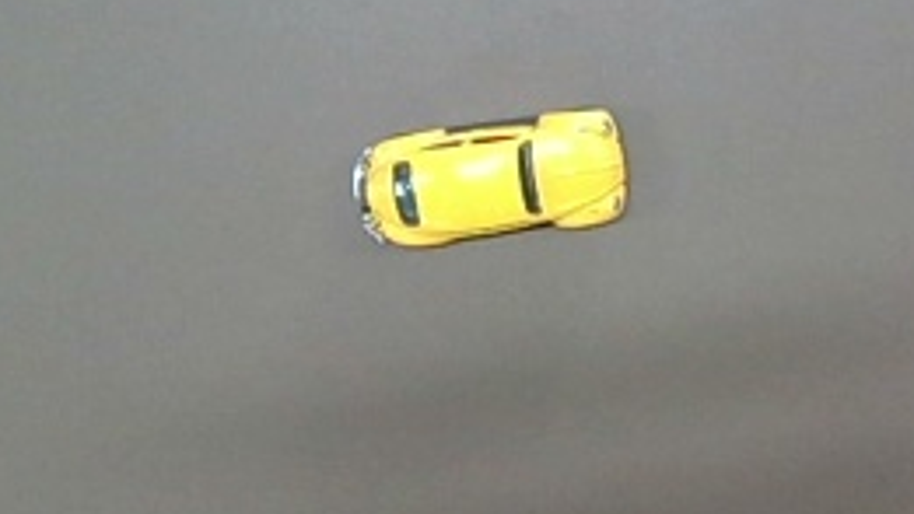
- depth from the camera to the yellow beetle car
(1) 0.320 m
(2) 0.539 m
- 2
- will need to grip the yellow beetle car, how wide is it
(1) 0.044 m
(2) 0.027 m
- 1
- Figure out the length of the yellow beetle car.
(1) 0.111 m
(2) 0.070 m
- 1
